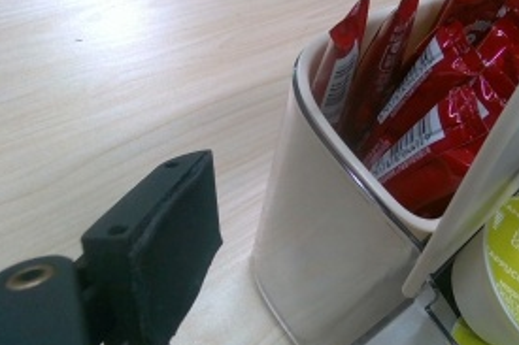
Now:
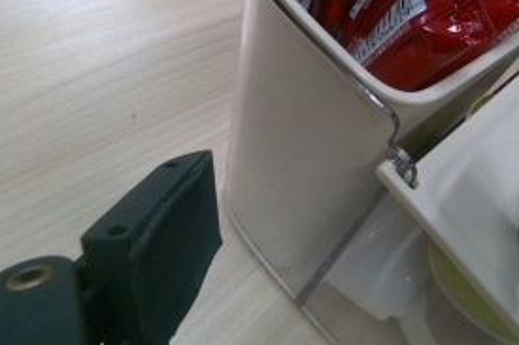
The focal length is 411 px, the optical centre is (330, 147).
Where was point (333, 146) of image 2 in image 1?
[361, 252]
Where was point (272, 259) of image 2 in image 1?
[296, 330]
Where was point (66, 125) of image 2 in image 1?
[109, 191]
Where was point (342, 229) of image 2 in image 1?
[366, 321]
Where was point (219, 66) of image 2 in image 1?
[249, 132]
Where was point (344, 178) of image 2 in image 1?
[370, 280]
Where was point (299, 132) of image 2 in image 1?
[329, 234]
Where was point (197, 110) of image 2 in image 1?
[228, 175]
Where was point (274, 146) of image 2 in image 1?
[305, 238]
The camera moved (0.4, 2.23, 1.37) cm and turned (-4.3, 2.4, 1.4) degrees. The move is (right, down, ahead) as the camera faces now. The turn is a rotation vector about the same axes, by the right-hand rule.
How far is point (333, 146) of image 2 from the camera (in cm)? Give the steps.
Same point in image 1: (361, 252)
Lens distortion: small
Without the rotation = (361, 252) rotated by (4.3, -2.4, -1.4) degrees = (346, 219)
Disparity in y = 219 - 146 = 73 px
Pixels from centre = 219 - 147 = 72 px
Depth = (focal length × move down - pixels from centre × move ahead) / disparity = (411 × 2.23 - 72 × 1.37) / 73 = (916.53 - 98.64) / 73 = 817.89 / 73 = 11.2 cm
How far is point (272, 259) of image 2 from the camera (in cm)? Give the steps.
Same point in image 1: (296, 330)
Lens distortion: small
Without the rotation = (296, 330) rotated by (4.3, -2.4, -1.4) degrees = (284, 296)
Disparity in y = 296 - 259 = 37 px
Pixels from centre = 296 - 147 = 149 px
Depth = (focal length × move down - pixels from centre × move ahead) / disparity = (411 × 2.23 - 149 × 1.37) / 37 = (916.53 - 204.13) / 37 = 712.4 / 37 = 19.3 cm
